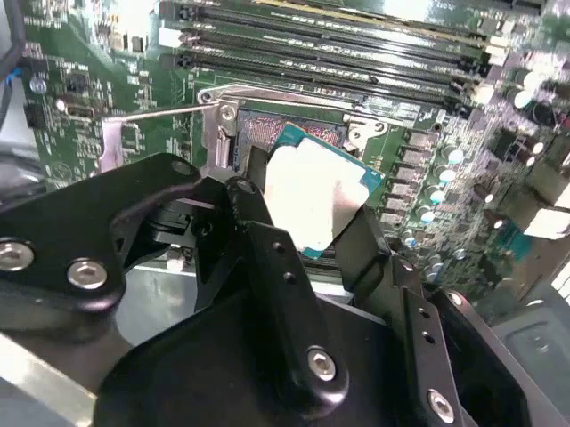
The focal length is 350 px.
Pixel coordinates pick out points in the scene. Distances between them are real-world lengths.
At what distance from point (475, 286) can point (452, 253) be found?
39 mm

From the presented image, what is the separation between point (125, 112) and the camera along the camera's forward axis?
0.631 feet

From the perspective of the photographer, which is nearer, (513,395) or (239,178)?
(513,395)

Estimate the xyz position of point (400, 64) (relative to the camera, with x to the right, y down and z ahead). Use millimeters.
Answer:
(59, -74, 176)

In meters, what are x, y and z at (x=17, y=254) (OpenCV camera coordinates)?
(-0.043, 0.007, 0.057)

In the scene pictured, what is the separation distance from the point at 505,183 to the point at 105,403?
233mm

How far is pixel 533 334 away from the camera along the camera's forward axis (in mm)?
194

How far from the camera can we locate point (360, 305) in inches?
4.66

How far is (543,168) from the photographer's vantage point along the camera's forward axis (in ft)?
0.65

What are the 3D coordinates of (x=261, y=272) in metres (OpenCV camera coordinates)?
(-0.005, 0.013, 0.076)

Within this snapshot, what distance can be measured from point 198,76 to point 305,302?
148 millimetres

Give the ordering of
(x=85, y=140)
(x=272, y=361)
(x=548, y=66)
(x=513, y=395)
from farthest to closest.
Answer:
1. (x=85, y=140)
2. (x=548, y=66)
3. (x=513, y=395)
4. (x=272, y=361)

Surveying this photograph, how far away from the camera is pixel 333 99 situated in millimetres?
186

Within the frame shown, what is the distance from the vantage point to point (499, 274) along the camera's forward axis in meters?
0.23

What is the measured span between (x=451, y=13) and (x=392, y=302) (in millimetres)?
143

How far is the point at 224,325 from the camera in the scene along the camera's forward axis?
0.226 feet

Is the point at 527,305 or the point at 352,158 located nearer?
the point at 352,158

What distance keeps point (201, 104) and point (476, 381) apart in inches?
6.04

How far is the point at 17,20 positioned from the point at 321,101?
0.481 feet

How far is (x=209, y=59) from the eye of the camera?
175 mm

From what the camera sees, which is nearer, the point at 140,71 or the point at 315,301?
the point at 315,301

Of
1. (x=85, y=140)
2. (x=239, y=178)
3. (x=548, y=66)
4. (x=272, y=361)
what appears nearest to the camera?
(x=272, y=361)

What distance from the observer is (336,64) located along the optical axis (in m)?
0.18
